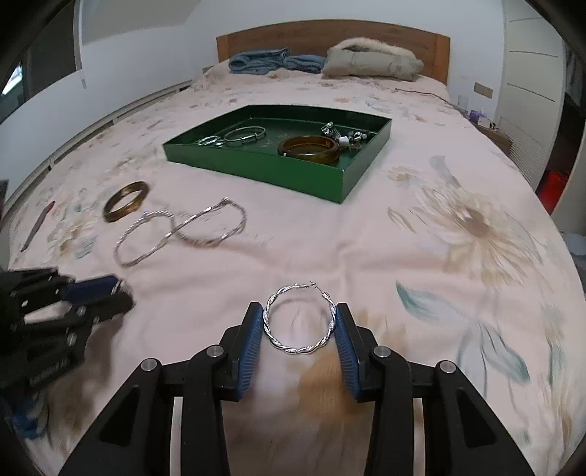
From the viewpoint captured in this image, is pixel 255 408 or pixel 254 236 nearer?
pixel 255 408

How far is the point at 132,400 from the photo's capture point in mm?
47

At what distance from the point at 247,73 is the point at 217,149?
1428mm

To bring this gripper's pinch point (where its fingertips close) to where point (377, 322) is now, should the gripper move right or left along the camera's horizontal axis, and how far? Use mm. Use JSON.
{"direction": "right", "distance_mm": 43}

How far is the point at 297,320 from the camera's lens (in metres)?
0.123

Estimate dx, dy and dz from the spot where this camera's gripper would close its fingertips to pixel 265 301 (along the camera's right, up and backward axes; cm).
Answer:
(-2.1, 0.5, -0.4)

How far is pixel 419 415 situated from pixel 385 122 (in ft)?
1.205

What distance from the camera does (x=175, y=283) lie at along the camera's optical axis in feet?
0.476

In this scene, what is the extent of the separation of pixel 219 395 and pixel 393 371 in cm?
6.0

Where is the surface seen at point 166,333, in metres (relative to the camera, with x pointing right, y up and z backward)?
(-0.085, -0.054, -0.120)

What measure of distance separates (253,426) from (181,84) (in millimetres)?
2576

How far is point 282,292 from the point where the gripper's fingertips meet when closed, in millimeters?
16

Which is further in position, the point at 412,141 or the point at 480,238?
the point at 412,141

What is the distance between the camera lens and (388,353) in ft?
0.243

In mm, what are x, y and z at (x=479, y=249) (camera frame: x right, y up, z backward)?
(149, 0, -143)

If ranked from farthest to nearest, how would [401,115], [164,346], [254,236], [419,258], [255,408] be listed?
[401,115], [254,236], [419,258], [164,346], [255,408]

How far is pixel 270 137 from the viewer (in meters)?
0.323

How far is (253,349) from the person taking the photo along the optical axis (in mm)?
92

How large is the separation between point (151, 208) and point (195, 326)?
16.1 cm

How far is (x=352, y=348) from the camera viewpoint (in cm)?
8.2

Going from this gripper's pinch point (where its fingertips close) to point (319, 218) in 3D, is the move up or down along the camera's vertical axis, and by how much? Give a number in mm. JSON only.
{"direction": "up", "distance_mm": 62}

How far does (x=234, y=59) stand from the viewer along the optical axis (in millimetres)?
1095

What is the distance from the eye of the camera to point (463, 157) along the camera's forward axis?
0.269 metres

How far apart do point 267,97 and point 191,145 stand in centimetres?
50.5

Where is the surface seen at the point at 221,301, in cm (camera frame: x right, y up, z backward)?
(-4.9, -3.3, -13.4)

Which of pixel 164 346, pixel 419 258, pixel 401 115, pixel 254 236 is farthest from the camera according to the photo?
pixel 401 115
